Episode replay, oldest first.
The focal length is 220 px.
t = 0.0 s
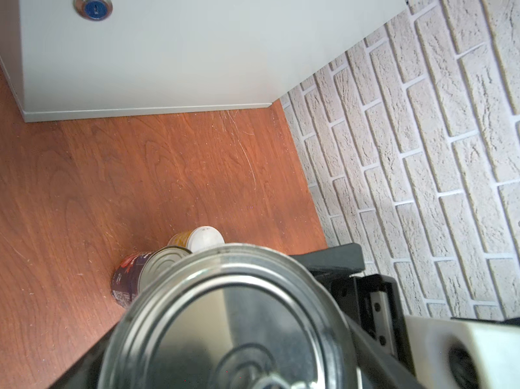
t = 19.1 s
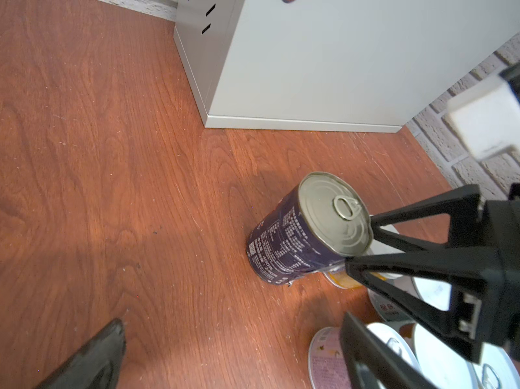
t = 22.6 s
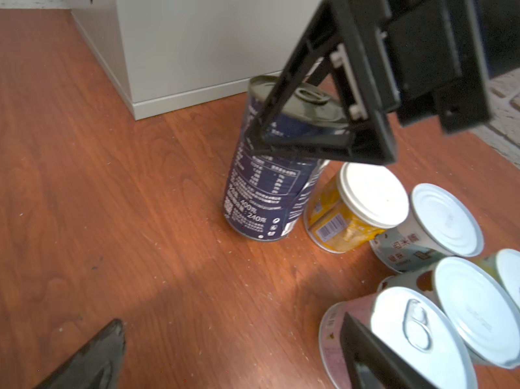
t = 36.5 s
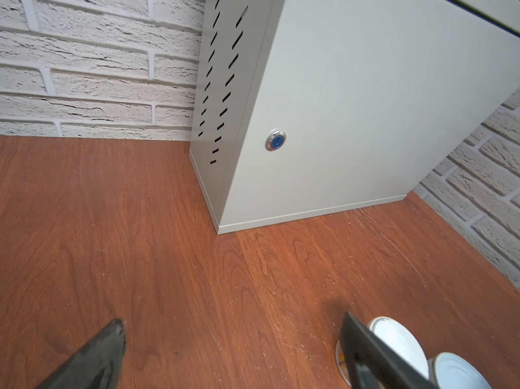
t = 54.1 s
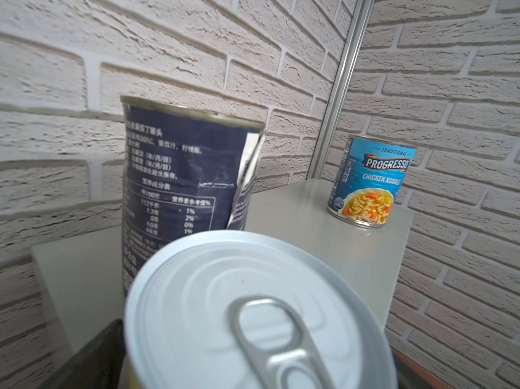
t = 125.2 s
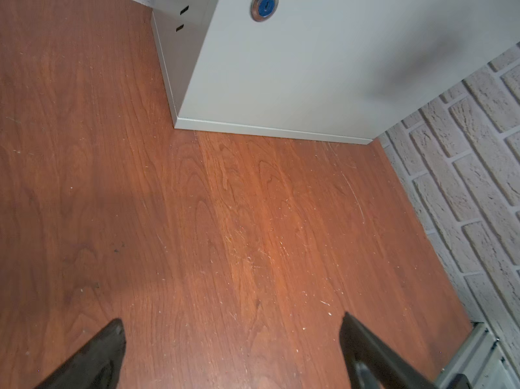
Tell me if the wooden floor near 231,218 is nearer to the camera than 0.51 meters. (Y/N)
Y.
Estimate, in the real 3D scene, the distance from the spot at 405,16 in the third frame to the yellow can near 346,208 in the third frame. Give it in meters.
0.136
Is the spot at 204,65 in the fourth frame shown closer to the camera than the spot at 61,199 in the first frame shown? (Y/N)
N.
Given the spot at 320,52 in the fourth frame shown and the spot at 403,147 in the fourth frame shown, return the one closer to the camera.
spot at 320,52 in the fourth frame shown
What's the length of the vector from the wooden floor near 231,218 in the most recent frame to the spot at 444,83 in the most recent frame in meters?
0.487
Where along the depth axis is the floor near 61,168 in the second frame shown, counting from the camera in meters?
0.201
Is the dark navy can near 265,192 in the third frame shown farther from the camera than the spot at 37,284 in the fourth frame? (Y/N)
N.
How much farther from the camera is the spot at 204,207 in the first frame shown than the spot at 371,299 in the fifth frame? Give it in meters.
0.216
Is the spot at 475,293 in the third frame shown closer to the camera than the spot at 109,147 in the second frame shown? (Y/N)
Y.
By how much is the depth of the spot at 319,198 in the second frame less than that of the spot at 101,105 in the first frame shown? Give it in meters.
0.083
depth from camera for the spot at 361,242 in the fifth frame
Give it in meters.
0.285
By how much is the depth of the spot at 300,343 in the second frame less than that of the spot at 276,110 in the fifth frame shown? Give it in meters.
0.236
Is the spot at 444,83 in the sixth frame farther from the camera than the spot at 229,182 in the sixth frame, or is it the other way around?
spot at 444,83 in the sixth frame
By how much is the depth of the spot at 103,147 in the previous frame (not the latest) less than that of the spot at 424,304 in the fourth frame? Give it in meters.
0.193
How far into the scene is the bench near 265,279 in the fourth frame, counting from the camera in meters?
0.341
